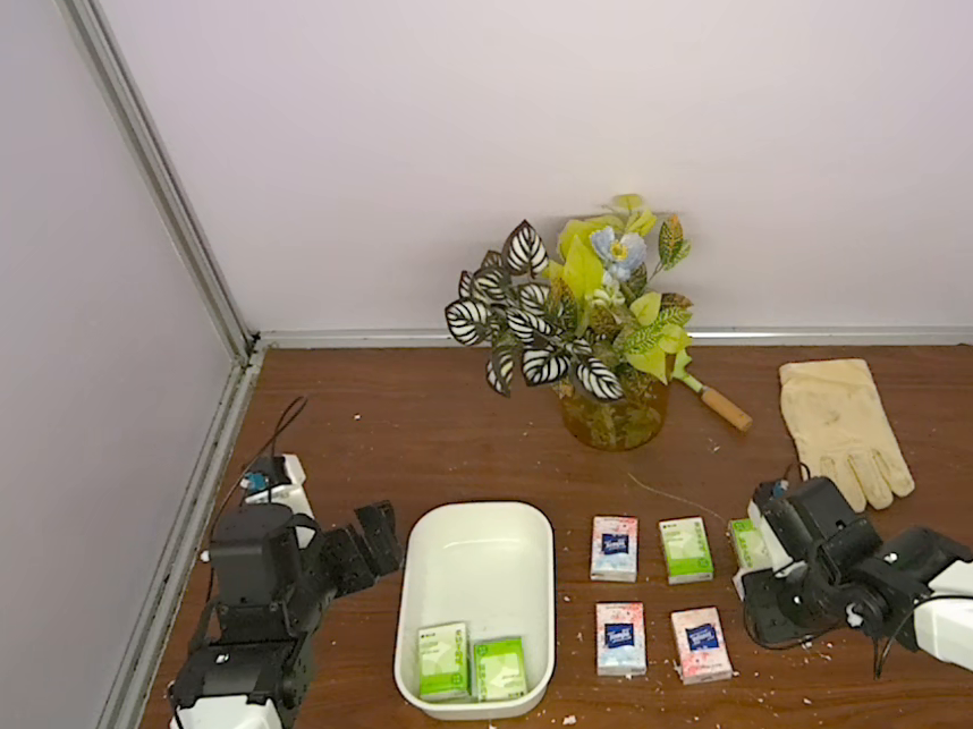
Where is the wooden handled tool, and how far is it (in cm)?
(727, 412), 112.9 cm
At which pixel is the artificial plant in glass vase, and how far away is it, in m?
(589, 315), 0.945 m
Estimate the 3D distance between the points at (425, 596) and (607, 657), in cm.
23.2
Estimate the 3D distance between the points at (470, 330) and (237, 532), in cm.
38.2
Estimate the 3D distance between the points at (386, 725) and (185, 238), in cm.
68.8
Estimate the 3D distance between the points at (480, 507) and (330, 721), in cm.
27.9
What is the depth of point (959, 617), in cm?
54.8
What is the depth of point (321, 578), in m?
0.714
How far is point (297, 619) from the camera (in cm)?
65.9
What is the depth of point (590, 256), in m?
0.970
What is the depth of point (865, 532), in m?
0.661
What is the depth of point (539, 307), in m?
0.926
